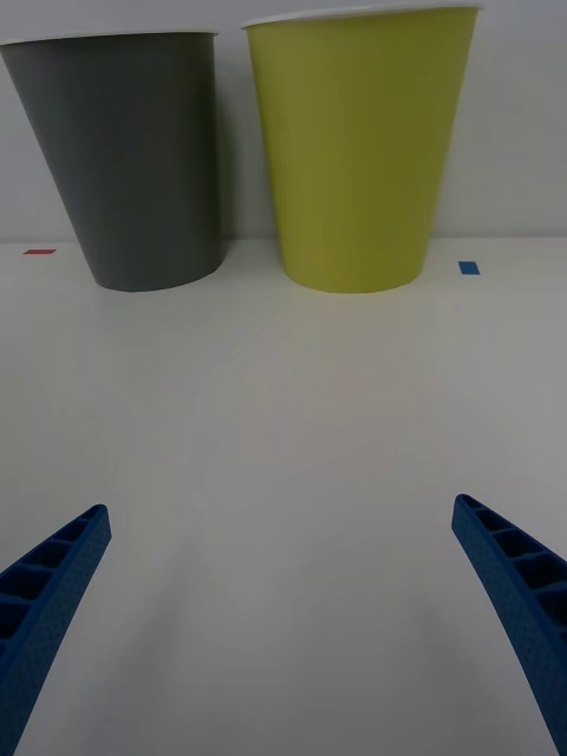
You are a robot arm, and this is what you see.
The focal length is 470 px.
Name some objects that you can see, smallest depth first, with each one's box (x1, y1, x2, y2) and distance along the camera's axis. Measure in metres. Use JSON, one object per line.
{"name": "yellow paper cup", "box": [245, 2, 480, 292], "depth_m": 0.368}
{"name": "dark gray paper cup", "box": [0, 32, 222, 292], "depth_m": 0.407}

